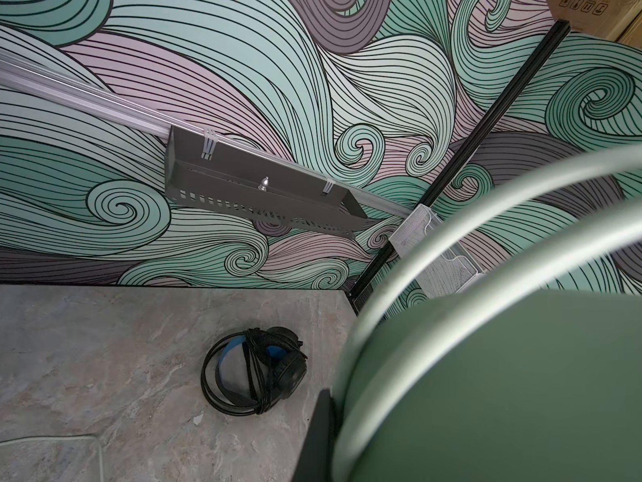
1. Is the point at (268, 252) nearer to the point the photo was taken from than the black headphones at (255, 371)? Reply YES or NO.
NO
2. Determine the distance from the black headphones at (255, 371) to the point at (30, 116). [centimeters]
That's roughly 55.0 cm.
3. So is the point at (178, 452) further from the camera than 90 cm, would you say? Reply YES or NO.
NO
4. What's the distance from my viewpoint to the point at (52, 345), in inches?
Maybe 20.2 in.
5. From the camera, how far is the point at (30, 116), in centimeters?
Approximately 43.5 cm.
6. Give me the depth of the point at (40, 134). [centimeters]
Close to 45.2 cm.
